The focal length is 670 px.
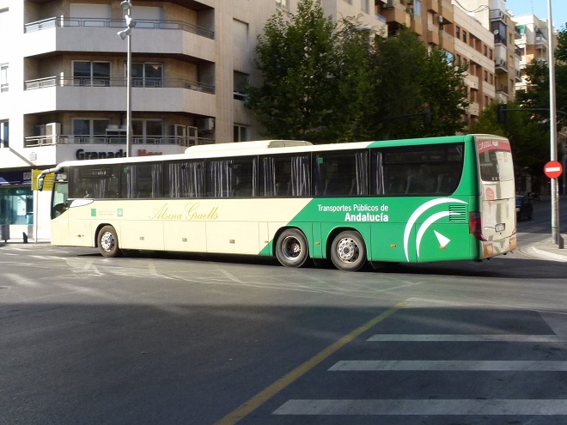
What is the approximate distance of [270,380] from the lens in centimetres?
614

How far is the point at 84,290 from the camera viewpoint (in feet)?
42.3

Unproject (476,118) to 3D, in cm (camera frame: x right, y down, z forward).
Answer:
(2010, -985, 7002)

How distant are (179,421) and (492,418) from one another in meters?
2.33

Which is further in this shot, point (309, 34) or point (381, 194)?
point (309, 34)

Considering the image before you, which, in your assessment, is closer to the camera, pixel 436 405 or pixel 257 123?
pixel 436 405

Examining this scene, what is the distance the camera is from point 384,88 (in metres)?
36.3

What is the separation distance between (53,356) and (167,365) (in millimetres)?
1455

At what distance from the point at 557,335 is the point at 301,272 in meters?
8.41

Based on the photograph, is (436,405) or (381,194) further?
(381,194)

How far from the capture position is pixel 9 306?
11.0m

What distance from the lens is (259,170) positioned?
1779cm

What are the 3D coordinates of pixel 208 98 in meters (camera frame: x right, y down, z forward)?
(-3.79, -5.75, 33.68)

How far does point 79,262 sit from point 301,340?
13.2 m

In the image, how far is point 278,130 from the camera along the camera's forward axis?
33968 millimetres

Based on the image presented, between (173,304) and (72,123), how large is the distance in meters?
24.4

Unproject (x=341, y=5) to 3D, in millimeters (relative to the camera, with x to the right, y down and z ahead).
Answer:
(3621, -12934, 41883)

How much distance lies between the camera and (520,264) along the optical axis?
17.8 metres

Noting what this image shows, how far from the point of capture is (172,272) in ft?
53.5

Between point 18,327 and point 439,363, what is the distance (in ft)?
19.0

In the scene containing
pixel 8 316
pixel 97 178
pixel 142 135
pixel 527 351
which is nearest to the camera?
pixel 527 351

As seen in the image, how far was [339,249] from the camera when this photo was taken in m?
16.4

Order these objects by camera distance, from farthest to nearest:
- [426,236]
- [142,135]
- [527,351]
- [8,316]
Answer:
1. [142,135]
2. [426,236]
3. [8,316]
4. [527,351]
